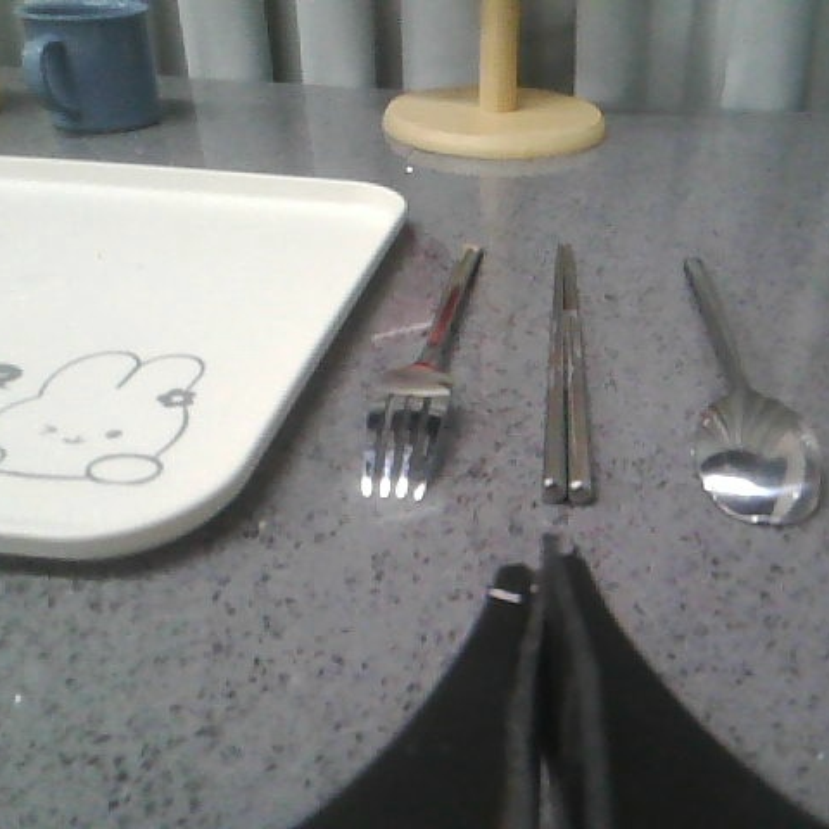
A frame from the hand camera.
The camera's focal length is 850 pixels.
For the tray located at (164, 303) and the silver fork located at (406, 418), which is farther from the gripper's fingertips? The tray
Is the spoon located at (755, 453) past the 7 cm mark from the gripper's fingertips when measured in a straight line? Yes
